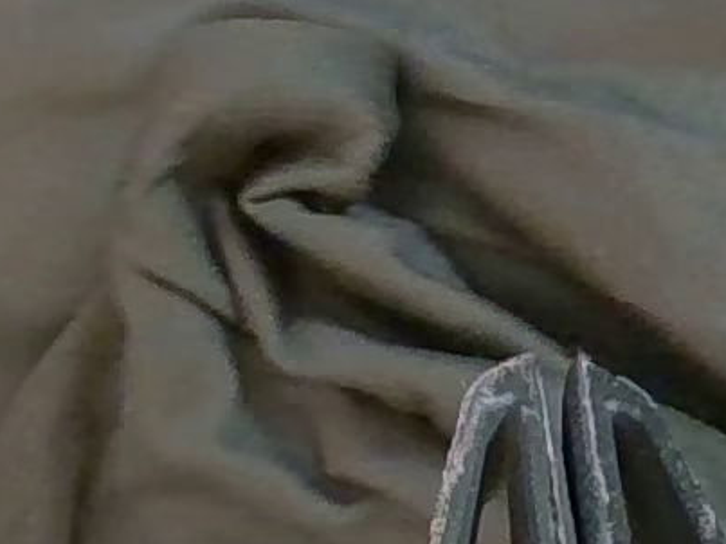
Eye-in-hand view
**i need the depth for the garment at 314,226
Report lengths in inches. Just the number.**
7.6

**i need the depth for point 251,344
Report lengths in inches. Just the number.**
8.0

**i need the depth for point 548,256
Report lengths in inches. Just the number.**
7.9

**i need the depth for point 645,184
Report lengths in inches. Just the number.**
7.5

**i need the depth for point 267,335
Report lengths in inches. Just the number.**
7.8

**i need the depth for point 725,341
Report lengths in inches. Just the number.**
7.5

